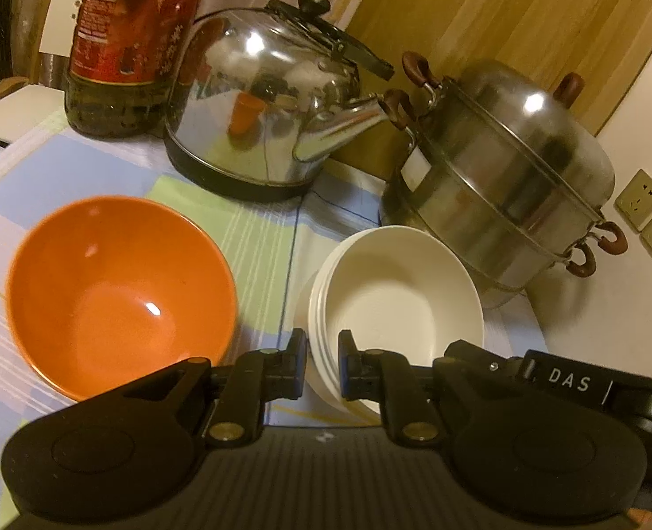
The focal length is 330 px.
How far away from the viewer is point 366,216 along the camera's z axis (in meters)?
0.478

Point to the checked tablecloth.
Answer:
(262, 251)

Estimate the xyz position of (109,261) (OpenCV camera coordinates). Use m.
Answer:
(-0.164, -0.002, 0.212)

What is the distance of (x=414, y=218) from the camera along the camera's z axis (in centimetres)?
38.7

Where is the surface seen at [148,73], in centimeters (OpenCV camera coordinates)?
(-20.9, -22.4, 30.0)

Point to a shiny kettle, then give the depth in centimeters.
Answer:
[266,109], 31.4 centimeters

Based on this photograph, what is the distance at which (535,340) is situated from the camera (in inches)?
18.59

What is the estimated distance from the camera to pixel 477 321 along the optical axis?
0.199 metres

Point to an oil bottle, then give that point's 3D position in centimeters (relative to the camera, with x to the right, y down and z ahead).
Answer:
[125,56], at (-22.3, -22.9, 26.2)

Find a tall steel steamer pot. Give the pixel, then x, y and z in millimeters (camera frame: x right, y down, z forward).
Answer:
(510, 176), at (193, -92, 299)

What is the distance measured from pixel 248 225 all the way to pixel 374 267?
0.196 meters

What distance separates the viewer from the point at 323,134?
311mm

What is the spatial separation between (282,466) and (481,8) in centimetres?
56.8

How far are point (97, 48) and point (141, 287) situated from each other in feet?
0.907

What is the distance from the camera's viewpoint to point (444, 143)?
0.335 metres

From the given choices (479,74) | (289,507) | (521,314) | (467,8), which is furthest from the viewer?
(521,314)

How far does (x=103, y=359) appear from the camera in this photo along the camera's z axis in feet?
0.623

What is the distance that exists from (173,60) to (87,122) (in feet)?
0.444

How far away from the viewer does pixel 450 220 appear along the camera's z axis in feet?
1.163

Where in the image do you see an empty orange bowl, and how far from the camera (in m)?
(120,295), 0.221 m

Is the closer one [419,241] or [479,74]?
[419,241]

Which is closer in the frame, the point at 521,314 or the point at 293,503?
the point at 293,503
